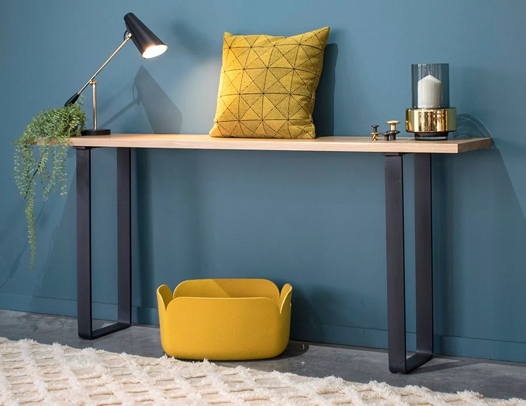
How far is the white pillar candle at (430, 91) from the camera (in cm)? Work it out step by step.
Edges: (429, 74), (429, 108)
Actual size ≈ 11.3 cm
Size in the image = 108 − 74 = 34 px
Focal length ≈ 770 px
Distance from the camera = focal length × actual size / size in the image = 770 × 11.3 / 34 = 255.9 cm
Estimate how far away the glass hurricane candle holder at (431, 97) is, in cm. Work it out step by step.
Edges: (431, 63), (431, 139)
Actual size ≈ 25.5 cm
Size in the image = 139 − 63 = 76 px
Distance from the camera = focal length × actual size / size in the image = 770 × 25.5 / 76 = 258.4 cm
